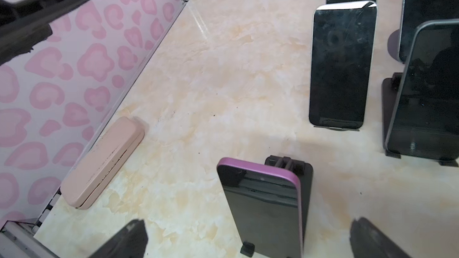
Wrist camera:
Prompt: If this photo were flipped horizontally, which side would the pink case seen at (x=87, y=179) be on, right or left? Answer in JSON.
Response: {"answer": "right"}

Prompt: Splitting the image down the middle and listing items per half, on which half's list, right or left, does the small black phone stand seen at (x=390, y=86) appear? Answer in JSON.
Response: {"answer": "right"}

